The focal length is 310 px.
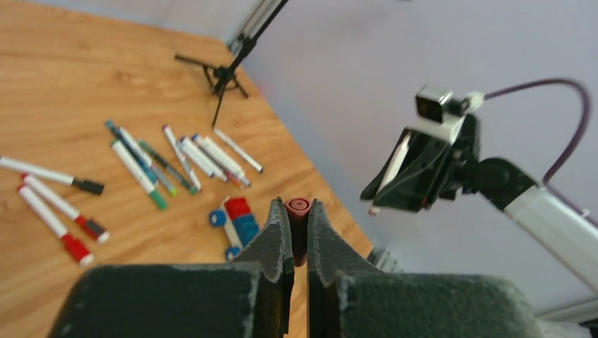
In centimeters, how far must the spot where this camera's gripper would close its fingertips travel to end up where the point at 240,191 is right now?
42.9

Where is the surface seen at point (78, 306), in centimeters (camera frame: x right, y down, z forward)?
(-2.4, 1.4, 3.2)

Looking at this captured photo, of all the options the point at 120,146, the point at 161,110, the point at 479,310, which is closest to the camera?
the point at 479,310

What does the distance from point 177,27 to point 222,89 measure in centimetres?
22.6

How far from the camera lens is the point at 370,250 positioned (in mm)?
771

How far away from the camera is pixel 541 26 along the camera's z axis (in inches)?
22.48

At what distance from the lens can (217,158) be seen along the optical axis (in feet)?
1.815

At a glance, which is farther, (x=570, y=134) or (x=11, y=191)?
(x=570, y=134)

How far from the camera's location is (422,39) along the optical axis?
674 mm

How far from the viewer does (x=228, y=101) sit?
702 millimetres

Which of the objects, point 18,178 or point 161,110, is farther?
point 161,110

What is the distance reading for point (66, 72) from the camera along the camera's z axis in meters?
0.449

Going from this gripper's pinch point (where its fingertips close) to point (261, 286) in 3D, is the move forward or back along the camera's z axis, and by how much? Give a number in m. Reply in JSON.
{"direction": "back", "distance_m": 0.114}

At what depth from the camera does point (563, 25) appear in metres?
0.556

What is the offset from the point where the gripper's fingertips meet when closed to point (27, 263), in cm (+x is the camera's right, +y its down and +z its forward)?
(-27.3, 7.3, 14.8)

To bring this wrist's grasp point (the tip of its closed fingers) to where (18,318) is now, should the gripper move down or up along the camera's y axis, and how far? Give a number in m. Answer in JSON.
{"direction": "down", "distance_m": 0.116}

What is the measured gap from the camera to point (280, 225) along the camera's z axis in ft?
0.350

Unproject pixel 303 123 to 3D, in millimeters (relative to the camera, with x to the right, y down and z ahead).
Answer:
(-3, -135, 855)

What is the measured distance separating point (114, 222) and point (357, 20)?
66.4cm

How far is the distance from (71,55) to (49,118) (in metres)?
0.142

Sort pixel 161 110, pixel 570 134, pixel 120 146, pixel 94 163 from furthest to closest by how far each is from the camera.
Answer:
pixel 570 134
pixel 161 110
pixel 120 146
pixel 94 163

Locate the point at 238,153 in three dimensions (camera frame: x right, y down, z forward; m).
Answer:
(-0.133, -0.036, 0.617)

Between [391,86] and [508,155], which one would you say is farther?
[391,86]

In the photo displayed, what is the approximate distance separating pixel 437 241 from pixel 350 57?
50.9cm

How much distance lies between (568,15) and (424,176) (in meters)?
0.468

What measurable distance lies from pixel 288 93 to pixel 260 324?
2.819ft

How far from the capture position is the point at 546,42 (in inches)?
22.50
